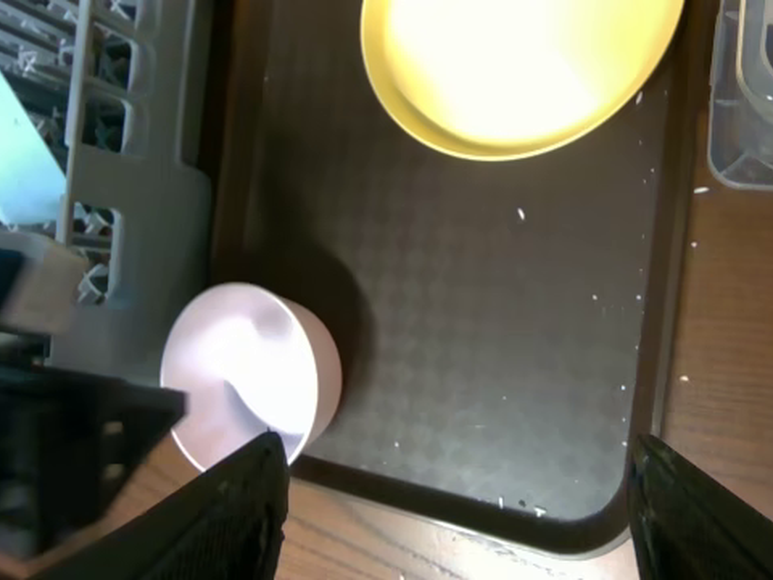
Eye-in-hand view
the white bowl at <250, 356> left/right of gripper	Left
TCP correction for the round pale-yellow plate at <504, 74>	Right by 30 millimetres; up by 58 millimetres
